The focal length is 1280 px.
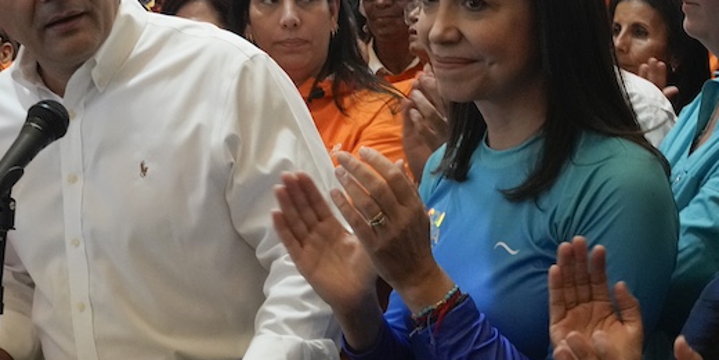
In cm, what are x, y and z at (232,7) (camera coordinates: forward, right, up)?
(344, -33, 45)

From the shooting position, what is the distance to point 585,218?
5.46 feet

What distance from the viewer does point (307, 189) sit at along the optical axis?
5.73 feet

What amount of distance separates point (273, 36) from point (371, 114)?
36 centimetres

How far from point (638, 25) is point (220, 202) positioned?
5.14 feet

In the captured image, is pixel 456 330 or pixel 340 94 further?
pixel 340 94

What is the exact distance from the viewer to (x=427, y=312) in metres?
1.59

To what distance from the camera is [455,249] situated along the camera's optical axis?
71.3 inches

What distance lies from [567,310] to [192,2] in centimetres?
242

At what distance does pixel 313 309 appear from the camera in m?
1.91

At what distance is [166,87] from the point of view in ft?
6.77

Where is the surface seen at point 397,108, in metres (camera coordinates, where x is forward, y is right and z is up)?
(3.04, 0.09, 0.17)

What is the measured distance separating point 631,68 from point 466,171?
56.9 inches

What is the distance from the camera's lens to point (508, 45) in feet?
5.83

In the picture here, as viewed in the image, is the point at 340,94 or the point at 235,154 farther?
the point at 340,94

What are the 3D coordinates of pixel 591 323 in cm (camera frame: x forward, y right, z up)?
(141, 26, -16)

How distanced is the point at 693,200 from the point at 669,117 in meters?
0.66

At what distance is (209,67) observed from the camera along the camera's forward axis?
206 centimetres

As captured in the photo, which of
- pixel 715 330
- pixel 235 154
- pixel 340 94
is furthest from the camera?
pixel 340 94

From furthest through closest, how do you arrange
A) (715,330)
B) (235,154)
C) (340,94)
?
(340,94)
(235,154)
(715,330)

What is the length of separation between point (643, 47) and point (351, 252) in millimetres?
1688

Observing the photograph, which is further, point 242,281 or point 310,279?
point 242,281

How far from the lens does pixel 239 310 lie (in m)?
2.05
